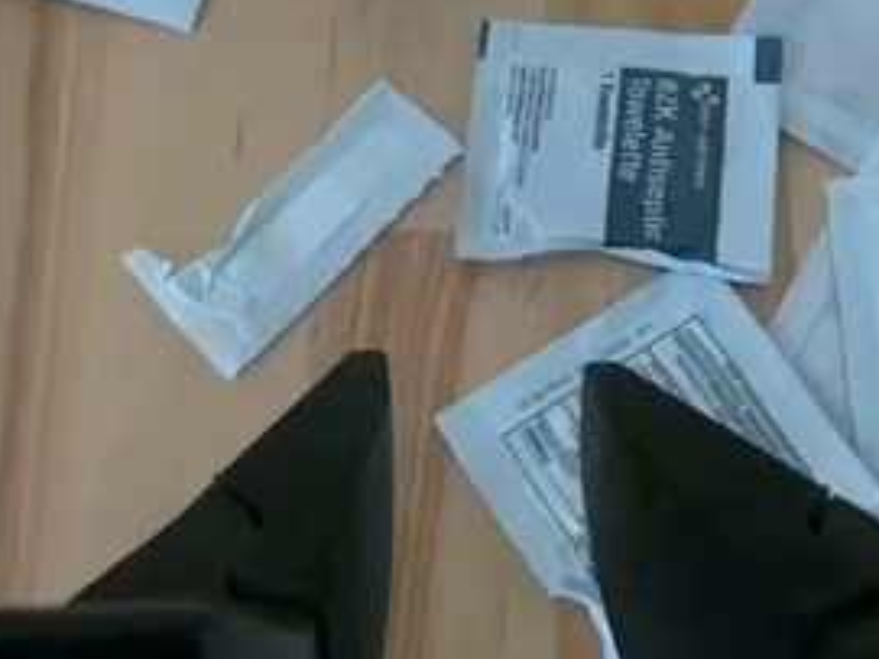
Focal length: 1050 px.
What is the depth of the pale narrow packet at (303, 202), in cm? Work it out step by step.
Physical size ~ 5.9 cm
Endpoints: (176, 320), (410, 105)
Apparent size = sqrt((410 - 176)**2 + (320 - 105)**2) = 318 px
Distance from the camera = focal length * physical size / apparent size = 1050 * 5.9 / 318 = 19.5 cm
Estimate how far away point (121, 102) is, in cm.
20.7
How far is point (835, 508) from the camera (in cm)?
7.3
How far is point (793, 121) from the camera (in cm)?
19.3
